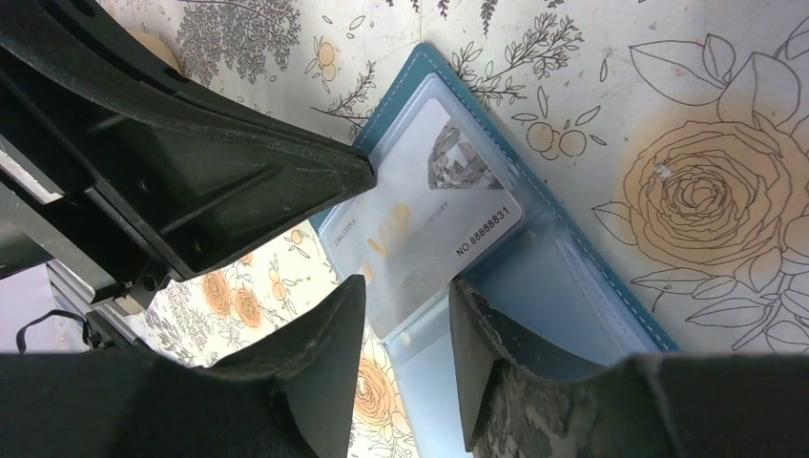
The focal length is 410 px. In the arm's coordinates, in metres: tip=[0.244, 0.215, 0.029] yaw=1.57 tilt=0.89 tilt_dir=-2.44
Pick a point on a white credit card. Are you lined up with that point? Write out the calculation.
White credit card: at (414, 229)
Where the gripper would land if it went straight down: (420, 278)
Offset right in the image ≈ -0.004 m
Offset up in the image ≈ 0.019 m
Image right, in the arm's axes = (cos(yaw), sin(yaw)) = (cos(1.57), sin(1.57)) = (0.001, 1.000)
Image up, in the arm's axes = (-sin(yaw), cos(yaw)) = (-1.000, 0.001)
Move = offset right × image right + offset up × image up = -0.004 × (0.001, 1.000) + 0.019 × (-1.000, 0.001) = (-0.019, -0.004) m
Goal = tip + move = (0.244, 0.215) + (-0.019, -0.004) = (0.225, 0.211) m
Length of the move = √((-0.019)² + (-0.004)²) = 0.019 m
Lined up (within 0.02 m)? 0.019 < 0.02, so yes
